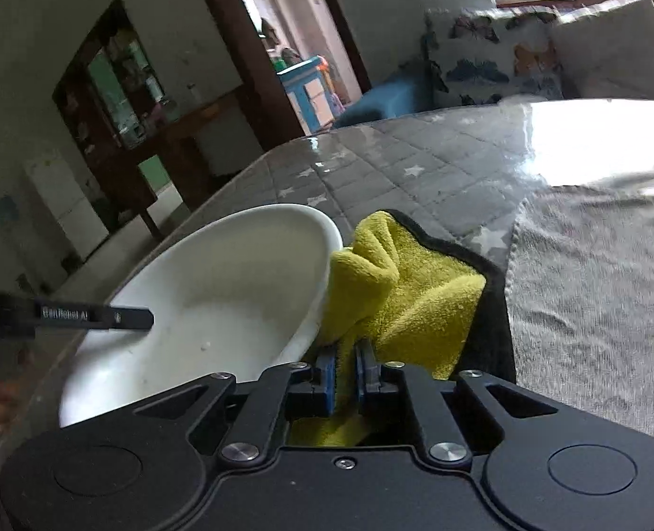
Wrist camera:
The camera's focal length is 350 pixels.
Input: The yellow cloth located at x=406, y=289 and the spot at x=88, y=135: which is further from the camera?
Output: spot at x=88, y=135
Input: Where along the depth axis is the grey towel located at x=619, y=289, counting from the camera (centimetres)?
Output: 13.7
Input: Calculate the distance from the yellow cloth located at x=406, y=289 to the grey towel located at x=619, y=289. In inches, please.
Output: 4.6
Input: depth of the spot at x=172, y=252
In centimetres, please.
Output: 29.3
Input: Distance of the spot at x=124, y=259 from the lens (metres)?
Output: 2.764
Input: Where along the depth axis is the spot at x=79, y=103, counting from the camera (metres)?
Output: 2.995
